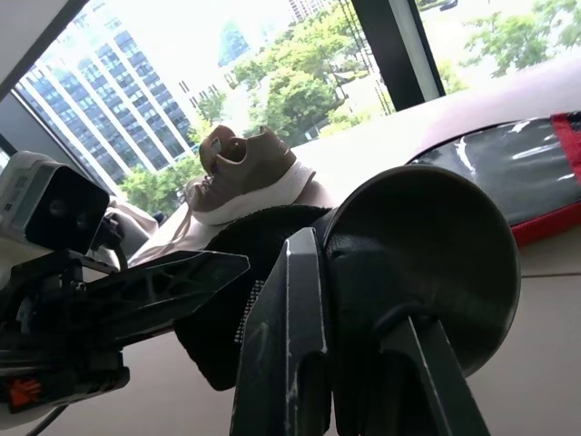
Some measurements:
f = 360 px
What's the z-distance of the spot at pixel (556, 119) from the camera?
0.328 m
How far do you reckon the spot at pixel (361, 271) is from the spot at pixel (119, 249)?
0.181 m
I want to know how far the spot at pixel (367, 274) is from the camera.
0.069 m
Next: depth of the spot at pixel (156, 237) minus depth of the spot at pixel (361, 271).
0.649 m
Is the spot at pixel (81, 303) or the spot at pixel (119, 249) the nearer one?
The spot at pixel (81, 303)
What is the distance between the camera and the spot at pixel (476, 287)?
0.116 m
